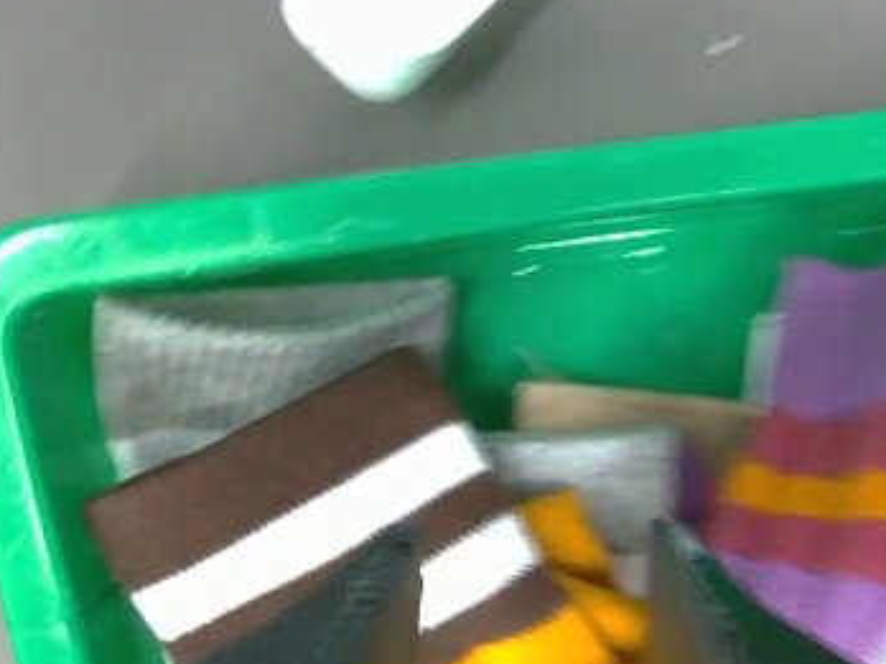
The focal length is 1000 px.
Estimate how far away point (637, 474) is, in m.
0.20
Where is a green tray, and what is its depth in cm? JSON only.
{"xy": [604, 263], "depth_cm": 21.6}
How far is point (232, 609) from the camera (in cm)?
17.6
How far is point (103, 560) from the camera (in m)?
0.17
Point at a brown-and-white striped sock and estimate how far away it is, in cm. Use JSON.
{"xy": [220, 538], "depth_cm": 17.4}
